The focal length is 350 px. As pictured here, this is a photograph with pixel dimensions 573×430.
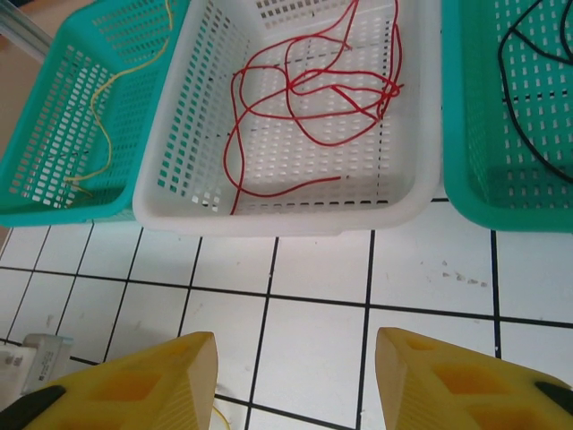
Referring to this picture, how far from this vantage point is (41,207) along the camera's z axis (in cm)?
48.5

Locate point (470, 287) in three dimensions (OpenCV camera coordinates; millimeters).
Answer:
(149, 55, 284)

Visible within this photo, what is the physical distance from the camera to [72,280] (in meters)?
0.481

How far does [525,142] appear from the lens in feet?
0.989

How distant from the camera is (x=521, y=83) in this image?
1.060ft

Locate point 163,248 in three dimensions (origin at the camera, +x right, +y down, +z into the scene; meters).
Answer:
(-0.151, 0.037, 0.434)

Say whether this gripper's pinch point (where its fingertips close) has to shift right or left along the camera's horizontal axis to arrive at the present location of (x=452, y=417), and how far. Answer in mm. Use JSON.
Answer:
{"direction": "right", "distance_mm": 24}

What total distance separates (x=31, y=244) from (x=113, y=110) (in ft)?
0.815

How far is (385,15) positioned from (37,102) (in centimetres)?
48.1

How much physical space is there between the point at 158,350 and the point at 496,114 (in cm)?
35.2

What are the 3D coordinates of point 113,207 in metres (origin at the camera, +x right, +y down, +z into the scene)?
(-0.166, -0.011, 0.338)

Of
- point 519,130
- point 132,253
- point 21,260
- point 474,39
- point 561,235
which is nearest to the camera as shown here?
point 561,235

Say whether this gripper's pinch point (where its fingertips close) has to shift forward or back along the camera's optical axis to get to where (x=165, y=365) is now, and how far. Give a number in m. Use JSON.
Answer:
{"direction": "back", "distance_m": 0.022}

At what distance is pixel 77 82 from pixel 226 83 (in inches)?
10.93

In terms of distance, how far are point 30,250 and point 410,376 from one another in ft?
2.092

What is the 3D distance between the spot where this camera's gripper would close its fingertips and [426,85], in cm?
22.2

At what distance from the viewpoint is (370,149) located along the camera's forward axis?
0.361 metres

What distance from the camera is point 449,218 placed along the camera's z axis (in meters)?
0.310

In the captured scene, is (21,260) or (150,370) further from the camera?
(21,260)

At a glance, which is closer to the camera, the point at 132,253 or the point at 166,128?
the point at 166,128

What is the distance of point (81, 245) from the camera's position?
0.500 metres

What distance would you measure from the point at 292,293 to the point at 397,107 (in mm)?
216

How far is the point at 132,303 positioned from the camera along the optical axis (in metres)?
0.423

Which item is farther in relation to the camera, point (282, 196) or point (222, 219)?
point (282, 196)

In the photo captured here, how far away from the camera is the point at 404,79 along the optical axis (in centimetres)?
36.6

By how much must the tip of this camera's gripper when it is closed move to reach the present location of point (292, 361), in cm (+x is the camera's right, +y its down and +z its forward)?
(0.3, 9.6, 22.8)

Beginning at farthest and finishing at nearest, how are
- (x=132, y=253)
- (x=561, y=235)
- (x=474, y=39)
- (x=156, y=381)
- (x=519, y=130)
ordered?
(x=132, y=253), (x=474, y=39), (x=519, y=130), (x=561, y=235), (x=156, y=381)
